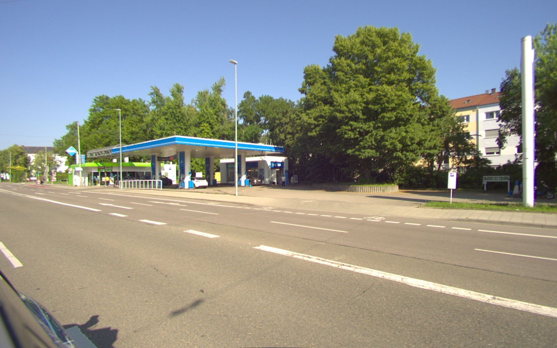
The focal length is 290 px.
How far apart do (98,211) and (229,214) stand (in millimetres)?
6126

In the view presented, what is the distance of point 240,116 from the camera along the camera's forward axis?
2439 inches

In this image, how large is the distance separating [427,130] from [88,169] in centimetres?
5253

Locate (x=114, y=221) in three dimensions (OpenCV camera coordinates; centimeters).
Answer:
(-551, 163, 1000)

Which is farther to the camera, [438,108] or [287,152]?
[287,152]

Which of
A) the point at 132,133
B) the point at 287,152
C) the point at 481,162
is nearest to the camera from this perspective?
the point at 481,162

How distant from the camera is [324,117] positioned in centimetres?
2682

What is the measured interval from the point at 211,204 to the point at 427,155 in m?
22.3

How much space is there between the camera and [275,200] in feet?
63.1

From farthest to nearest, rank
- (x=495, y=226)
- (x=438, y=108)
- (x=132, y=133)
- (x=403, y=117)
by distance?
(x=132, y=133) > (x=438, y=108) > (x=403, y=117) > (x=495, y=226)

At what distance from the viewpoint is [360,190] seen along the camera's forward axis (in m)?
27.8

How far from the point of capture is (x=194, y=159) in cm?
5082

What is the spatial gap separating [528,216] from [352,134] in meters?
16.0

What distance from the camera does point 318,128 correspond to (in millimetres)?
27145

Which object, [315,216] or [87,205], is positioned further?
[87,205]

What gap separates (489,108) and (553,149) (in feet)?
81.2

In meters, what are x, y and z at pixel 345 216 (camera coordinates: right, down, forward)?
(3.00, 1.77, 12.18)

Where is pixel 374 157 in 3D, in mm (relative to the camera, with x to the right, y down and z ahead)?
(8961, -1376, 25710)

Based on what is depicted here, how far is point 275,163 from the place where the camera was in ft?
156

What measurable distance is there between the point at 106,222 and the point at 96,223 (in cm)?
30

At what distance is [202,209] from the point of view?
1487 centimetres

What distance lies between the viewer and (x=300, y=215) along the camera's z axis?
41.5 ft

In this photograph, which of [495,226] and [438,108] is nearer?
[495,226]
